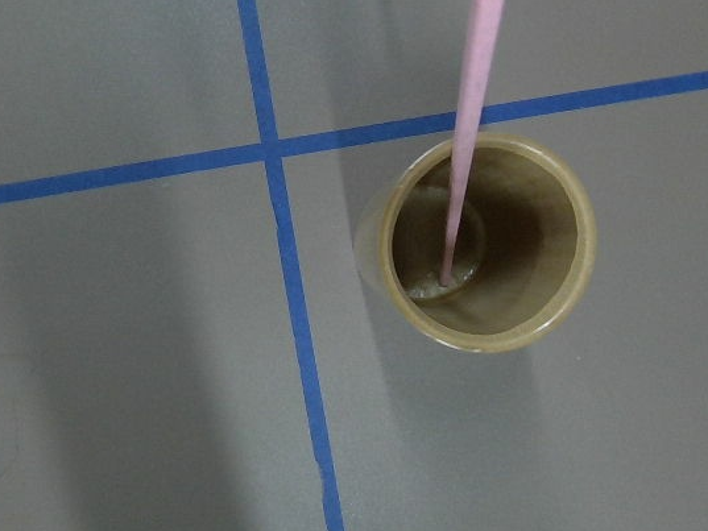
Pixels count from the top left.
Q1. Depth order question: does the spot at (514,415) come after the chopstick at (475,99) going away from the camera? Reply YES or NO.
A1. YES

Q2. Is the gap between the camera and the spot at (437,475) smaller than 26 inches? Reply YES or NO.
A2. YES

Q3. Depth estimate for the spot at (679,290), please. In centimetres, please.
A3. About 36.6 centimetres

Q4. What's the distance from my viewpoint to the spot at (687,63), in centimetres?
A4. About 35.8 centimetres

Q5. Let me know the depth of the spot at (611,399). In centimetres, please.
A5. About 36.6 centimetres

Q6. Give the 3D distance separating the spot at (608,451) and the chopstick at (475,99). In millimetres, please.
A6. About 267 millimetres

